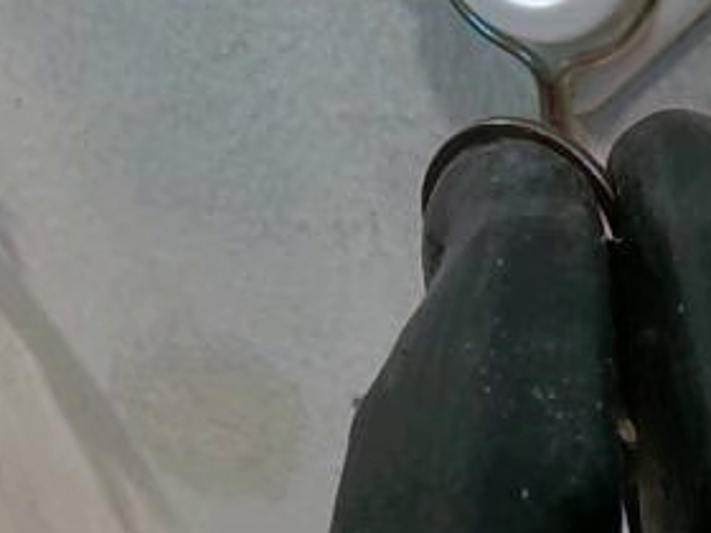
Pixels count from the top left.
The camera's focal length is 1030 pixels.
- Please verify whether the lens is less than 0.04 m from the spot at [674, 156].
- nope
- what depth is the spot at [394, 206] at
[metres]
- 0.166 m
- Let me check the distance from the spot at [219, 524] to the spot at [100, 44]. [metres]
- 0.128 m
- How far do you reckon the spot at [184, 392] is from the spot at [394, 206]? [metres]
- 0.104 m
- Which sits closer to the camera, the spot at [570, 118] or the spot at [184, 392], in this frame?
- the spot at [570, 118]
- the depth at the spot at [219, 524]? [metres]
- 0.272 m
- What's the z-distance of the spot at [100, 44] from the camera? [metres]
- 0.203 m
